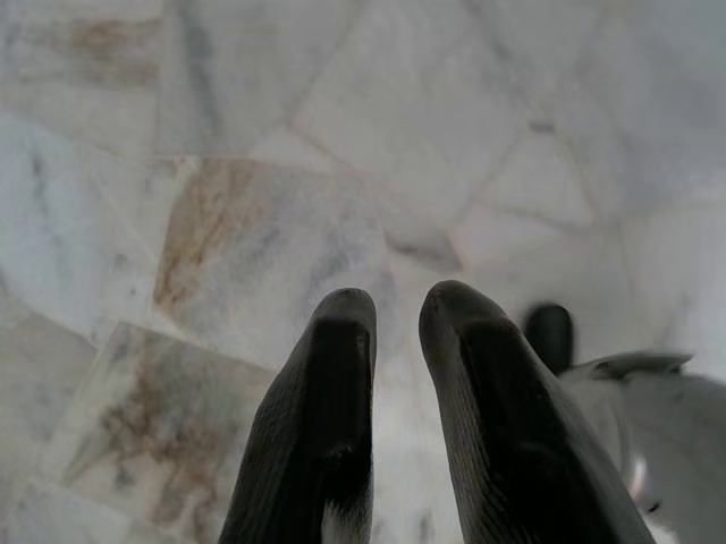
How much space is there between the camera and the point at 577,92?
26.41 inches

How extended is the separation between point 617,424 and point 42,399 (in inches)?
38.78

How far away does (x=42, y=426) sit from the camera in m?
0.872

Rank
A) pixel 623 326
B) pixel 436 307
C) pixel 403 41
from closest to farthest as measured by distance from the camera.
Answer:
pixel 436 307, pixel 623 326, pixel 403 41

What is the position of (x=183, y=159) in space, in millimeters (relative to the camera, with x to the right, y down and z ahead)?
(-322, -197, 815)

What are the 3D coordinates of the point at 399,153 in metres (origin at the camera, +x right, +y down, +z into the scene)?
(0.055, -0.182, 0.721)

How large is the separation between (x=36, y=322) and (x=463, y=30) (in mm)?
929

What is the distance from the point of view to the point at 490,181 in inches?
27.20

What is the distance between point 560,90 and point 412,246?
1.043ft

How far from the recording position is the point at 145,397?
32.16 inches

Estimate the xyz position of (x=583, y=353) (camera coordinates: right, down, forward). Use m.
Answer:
(0.316, 0.120, 0.662)

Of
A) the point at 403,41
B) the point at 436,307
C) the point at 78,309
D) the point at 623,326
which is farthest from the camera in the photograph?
the point at 78,309

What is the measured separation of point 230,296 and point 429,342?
72.8cm

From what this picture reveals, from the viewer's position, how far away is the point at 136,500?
0.821 m

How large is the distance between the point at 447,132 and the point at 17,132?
32.99 inches

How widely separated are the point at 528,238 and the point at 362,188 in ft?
0.866

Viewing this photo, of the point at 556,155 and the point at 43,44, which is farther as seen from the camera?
the point at 43,44

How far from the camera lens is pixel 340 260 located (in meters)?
0.737

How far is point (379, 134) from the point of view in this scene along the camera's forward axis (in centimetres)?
72.9

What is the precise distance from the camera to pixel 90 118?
0.873 meters

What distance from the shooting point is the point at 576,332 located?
66.2cm

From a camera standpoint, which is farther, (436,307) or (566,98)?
(566,98)

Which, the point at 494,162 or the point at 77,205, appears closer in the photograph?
the point at 494,162
